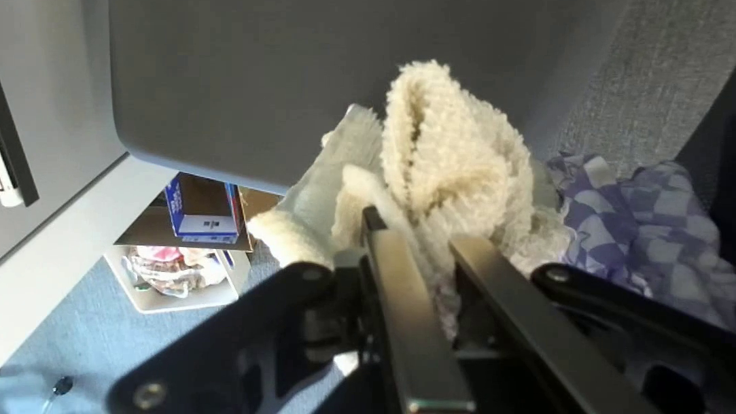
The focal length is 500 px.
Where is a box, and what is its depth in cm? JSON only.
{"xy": [200, 197], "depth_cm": 134.9}
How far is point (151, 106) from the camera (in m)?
0.567
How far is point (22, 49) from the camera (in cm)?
52.3
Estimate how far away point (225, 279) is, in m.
1.642
